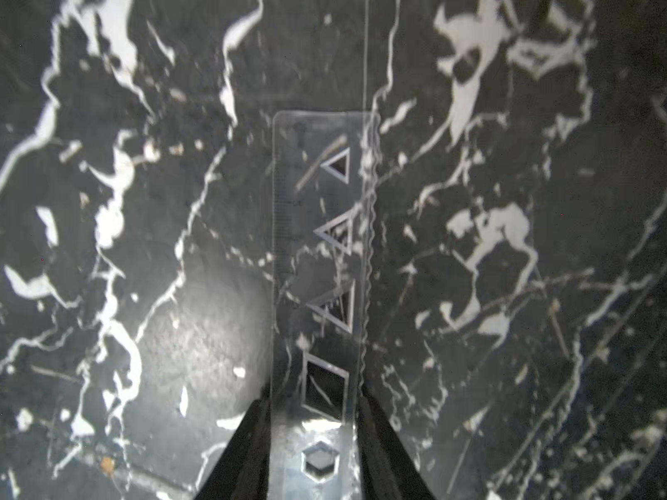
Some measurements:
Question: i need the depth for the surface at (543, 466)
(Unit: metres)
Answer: About 0.11 metres

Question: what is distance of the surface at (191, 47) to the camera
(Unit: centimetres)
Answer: About 8 centimetres

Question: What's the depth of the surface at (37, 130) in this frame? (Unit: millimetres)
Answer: About 80 millimetres

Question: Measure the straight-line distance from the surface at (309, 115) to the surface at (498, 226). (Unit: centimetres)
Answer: About 7 centimetres

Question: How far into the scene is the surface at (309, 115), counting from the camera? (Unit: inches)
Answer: About 3 inches

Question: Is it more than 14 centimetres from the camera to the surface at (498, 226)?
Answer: Nope

